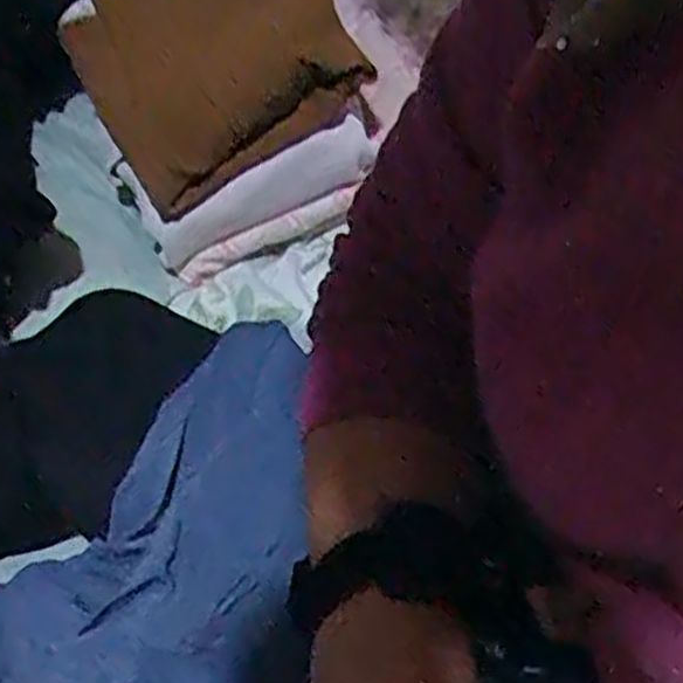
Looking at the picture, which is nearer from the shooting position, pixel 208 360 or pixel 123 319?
pixel 208 360

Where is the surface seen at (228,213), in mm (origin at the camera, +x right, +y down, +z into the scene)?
(-79, -89, 651)

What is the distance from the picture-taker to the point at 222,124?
64.5cm

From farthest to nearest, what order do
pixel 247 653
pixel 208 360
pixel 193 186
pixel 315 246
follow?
pixel 315 246, pixel 193 186, pixel 208 360, pixel 247 653

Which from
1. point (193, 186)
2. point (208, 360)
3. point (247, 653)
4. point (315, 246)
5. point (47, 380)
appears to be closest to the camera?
point (247, 653)

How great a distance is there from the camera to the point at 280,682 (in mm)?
390

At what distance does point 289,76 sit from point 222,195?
3.58 inches

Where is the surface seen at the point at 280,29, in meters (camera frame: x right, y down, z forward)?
(-0.042, -0.215, 0.648)

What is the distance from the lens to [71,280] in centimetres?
65.1

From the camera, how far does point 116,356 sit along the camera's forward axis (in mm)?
606

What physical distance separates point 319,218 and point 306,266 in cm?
3.6

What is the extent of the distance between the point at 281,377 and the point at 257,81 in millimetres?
273

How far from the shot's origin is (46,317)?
63.9 centimetres

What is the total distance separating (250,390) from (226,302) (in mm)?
225

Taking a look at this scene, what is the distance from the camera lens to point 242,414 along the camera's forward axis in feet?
1.429

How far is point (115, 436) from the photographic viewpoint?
642 mm

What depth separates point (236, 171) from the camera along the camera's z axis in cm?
63.0

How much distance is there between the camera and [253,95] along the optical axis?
2.081ft

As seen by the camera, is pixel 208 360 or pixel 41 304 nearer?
pixel 208 360

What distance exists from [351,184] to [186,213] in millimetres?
120

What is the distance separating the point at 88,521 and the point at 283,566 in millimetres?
297

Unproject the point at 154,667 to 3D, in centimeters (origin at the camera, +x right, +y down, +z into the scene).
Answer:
(-8.3, 14.6, 41.0)
